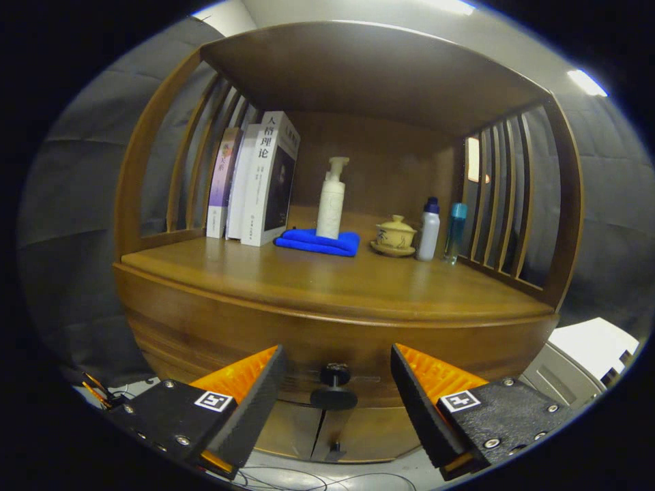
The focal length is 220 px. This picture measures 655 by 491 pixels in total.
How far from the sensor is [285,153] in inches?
14.96

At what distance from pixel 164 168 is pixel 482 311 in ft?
3.291

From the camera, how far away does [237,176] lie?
13.38 inches

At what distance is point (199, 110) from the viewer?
241mm

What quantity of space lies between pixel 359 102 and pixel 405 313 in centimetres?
47.2

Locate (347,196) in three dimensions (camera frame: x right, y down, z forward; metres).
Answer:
(0.045, -0.129, 0.503)

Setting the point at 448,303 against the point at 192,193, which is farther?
the point at 192,193

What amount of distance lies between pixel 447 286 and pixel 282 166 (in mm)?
349

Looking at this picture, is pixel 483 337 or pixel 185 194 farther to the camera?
pixel 185 194

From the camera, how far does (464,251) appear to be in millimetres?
437

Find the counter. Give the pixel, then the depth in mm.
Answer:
[318,276], 243 mm

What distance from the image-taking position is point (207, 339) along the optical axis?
16.8 centimetres

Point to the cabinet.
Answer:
(332, 327)

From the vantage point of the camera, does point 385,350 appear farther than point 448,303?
No

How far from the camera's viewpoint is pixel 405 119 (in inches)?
16.91

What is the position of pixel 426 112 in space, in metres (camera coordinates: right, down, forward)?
(0.205, -0.333, 0.362)

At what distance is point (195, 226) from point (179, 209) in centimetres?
5.7

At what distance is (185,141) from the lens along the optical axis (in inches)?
9.79

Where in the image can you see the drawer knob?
(333, 385)

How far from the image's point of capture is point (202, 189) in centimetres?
33.8
